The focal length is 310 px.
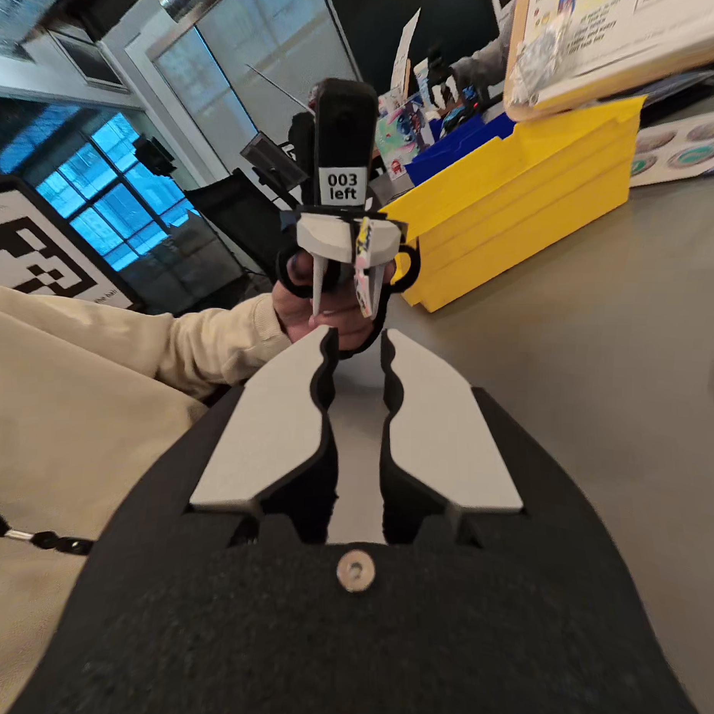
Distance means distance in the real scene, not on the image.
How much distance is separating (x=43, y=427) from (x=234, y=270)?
15.561ft

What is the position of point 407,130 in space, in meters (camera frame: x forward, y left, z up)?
(1.290, -0.214, 0.946)

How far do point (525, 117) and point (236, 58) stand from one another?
5.294 meters

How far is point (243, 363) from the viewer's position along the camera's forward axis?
1.270 feet

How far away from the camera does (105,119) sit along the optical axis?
3.831 metres

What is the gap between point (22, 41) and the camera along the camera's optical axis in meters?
2.807

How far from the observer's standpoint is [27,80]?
8.832ft

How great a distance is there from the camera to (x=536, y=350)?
27.0 centimetres

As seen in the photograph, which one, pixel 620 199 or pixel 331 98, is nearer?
pixel 331 98

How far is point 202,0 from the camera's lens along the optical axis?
3373 mm

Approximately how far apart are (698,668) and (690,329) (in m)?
0.201

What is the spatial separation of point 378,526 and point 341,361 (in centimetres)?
23.2

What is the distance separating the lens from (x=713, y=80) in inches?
19.04

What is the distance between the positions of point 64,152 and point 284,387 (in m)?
5.780

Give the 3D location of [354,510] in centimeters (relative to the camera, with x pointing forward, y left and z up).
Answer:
(24.3, 0.2, -12.1)

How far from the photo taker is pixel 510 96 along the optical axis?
1.427 ft

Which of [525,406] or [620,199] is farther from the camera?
[620,199]

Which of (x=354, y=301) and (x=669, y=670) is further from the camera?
(x=354, y=301)

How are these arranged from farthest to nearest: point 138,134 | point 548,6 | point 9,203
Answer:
1. point 138,134
2. point 9,203
3. point 548,6

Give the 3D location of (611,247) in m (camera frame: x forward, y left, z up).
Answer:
(0.322, -0.268, 0.115)

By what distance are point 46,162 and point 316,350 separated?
229.47 inches

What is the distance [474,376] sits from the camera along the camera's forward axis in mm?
284

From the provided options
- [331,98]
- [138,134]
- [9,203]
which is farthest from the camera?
[138,134]
